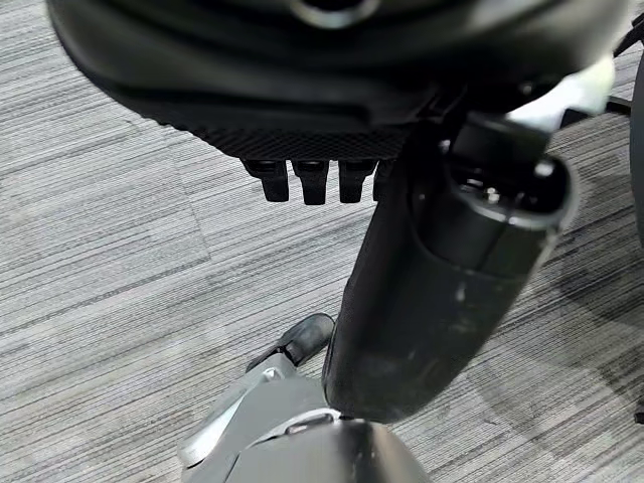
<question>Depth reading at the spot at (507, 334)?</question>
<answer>Approximately 0.639 metres.</answer>
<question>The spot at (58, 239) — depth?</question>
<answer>Approximately 0.566 metres.</answer>
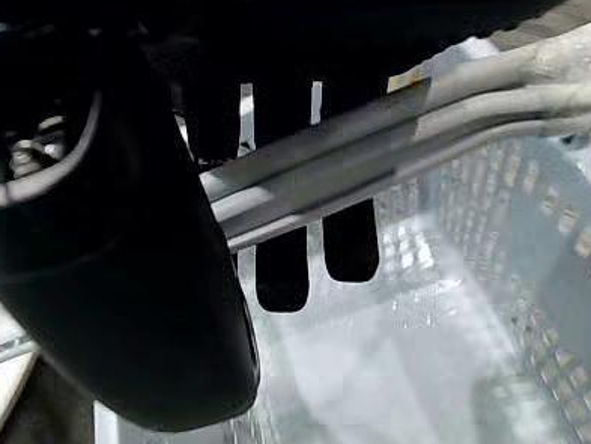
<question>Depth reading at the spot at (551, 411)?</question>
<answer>Approximately 0.350 metres.</answer>
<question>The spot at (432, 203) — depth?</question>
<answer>Approximately 0.433 metres.</answer>
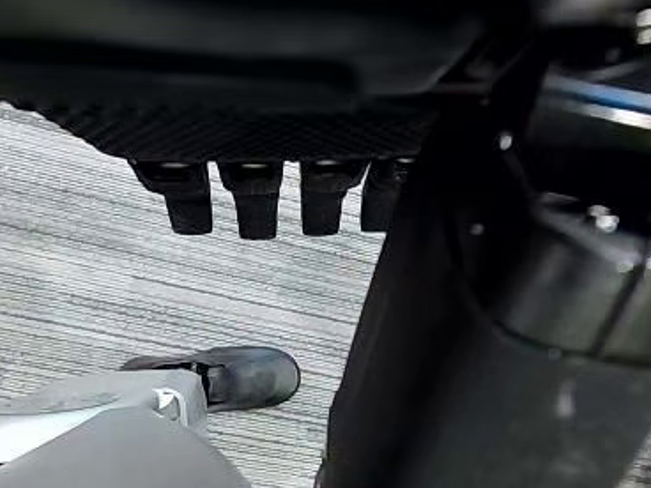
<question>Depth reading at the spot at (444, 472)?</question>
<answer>Approximately 0.056 metres.</answer>
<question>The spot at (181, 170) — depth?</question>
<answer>Approximately 0.120 metres.</answer>
